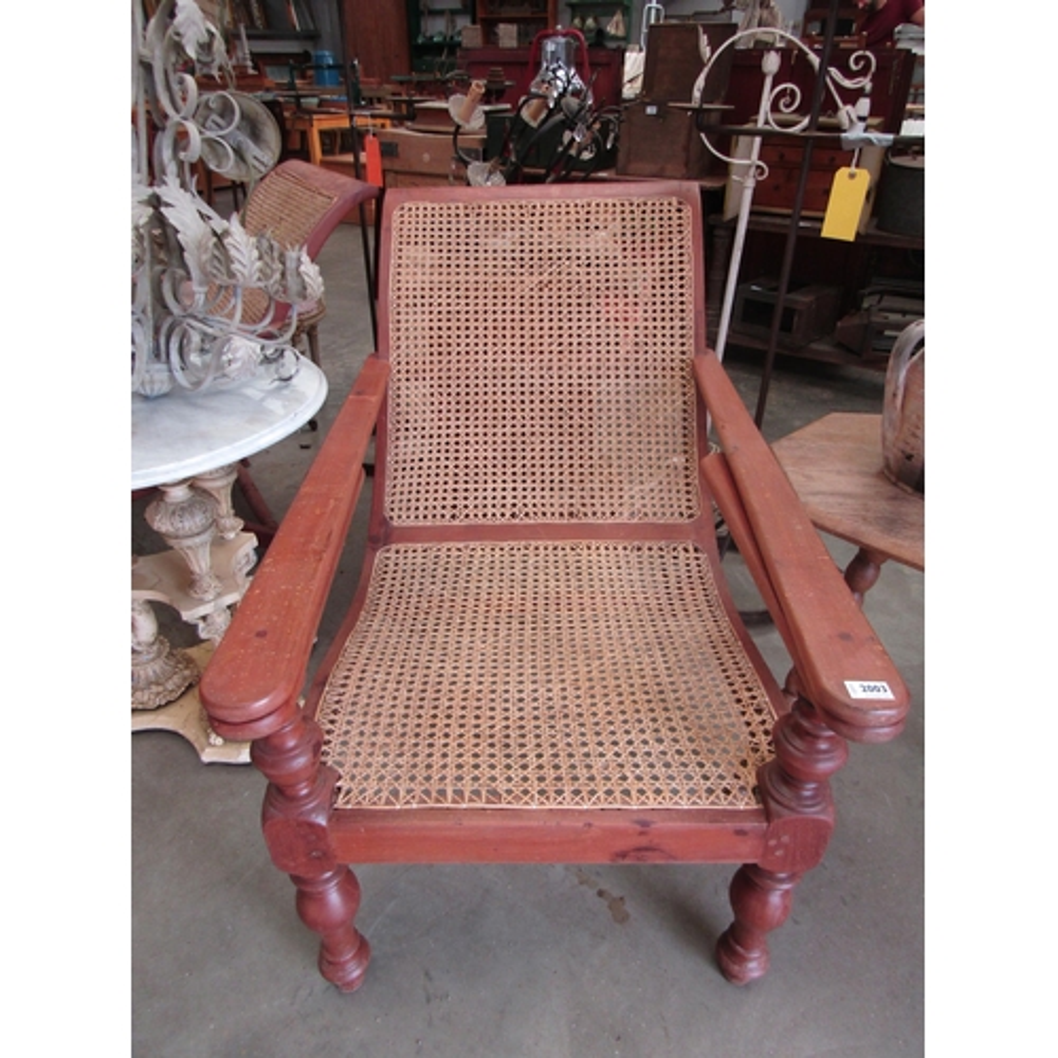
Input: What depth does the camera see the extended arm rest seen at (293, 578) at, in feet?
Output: Approx. 3.6 feet.
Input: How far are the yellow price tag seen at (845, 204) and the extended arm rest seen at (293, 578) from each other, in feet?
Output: Approx. 3.4 feet.
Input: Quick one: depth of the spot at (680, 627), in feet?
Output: Approx. 4.5 feet.
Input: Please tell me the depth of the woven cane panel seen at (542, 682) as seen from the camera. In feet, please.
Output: Approx. 4.2 feet.
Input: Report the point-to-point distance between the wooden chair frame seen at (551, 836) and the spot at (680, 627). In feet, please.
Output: Approx. 1.3 feet.
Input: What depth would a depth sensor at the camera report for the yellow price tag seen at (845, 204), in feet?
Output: Approx. 5.0 feet.
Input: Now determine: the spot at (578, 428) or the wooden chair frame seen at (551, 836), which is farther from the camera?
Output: The spot at (578, 428).
